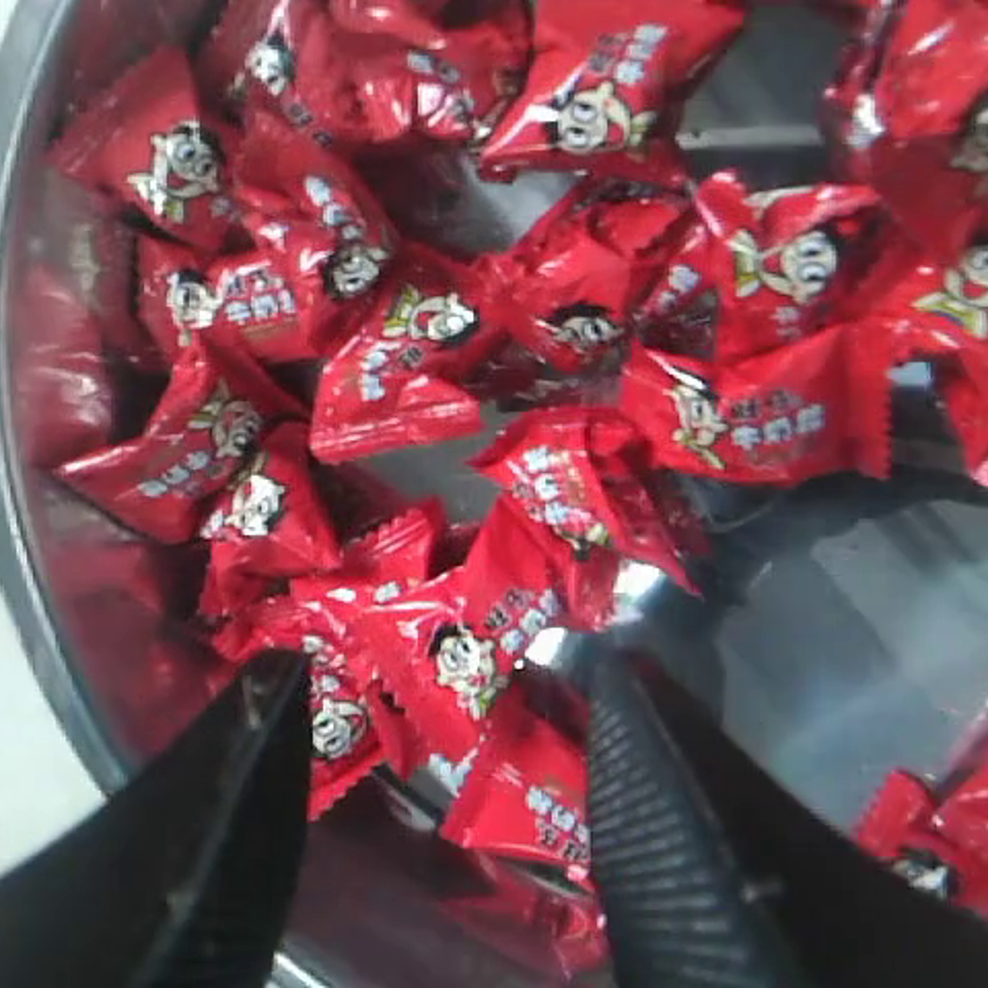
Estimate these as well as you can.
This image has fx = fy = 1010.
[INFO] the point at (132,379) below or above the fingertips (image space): Above.
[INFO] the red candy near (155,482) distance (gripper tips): 7.9 cm.
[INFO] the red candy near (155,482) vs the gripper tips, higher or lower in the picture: Higher.
